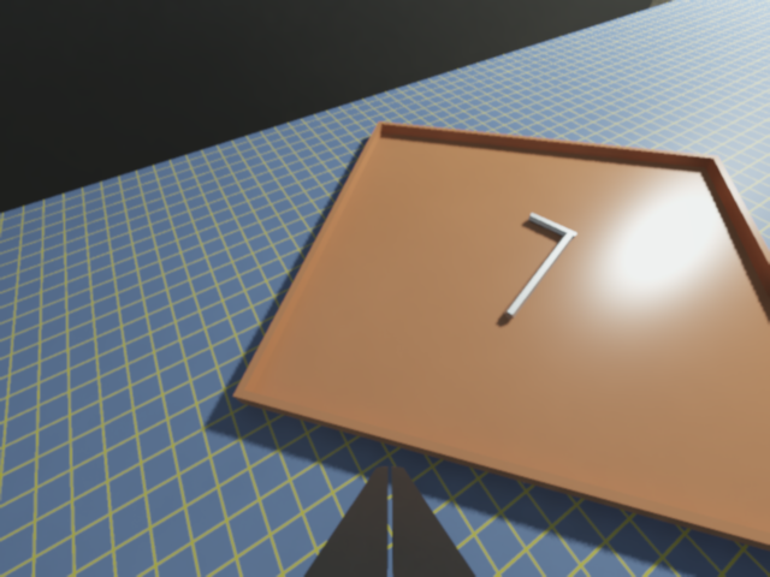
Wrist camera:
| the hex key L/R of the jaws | Right. |
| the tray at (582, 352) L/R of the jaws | Right. |
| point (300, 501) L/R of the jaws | Left. |
